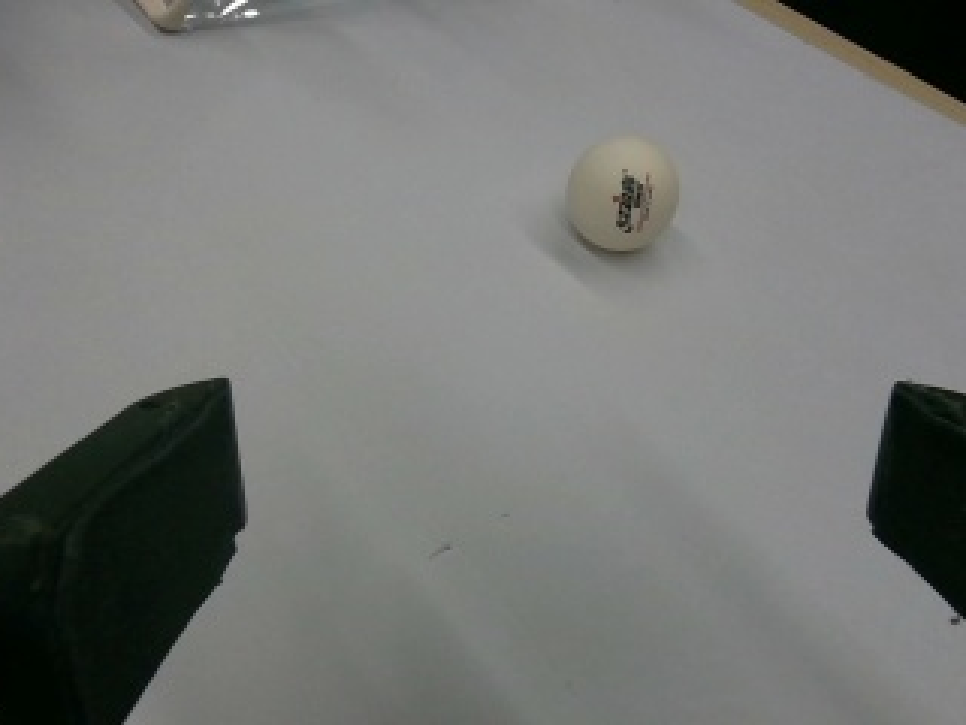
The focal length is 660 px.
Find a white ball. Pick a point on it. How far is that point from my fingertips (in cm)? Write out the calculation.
Where the fingertips would meet: at (552, 400), depth ≈ 11.2 cm
White ball: at (623, 179), depth ≈ 21.6 cm
Forward = object depth - fingertip depth = 21.6 - 11.2 = 10.4 cm
Right of the fingertips ≈ 3.2 cm
Down from the fingertips ≈ -6.6 cm
Total distance = √(forward² + right² + down²) = √(10.4² + 3.2² + (-6.6)²) = 12.7 cm
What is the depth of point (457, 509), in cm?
16.7
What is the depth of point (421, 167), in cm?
25.4
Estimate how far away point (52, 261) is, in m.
0.196
